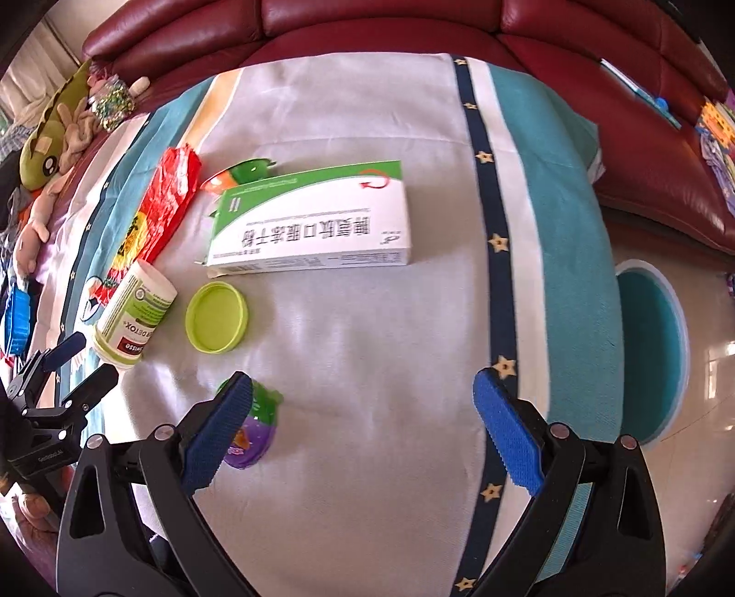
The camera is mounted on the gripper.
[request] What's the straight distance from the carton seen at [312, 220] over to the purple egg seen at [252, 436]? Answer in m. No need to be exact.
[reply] Around 0.15 meters.
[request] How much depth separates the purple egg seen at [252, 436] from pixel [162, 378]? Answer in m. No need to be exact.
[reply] Around 0.03 meters.
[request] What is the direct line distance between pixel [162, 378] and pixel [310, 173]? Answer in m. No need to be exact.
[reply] Around 0.21 meters.
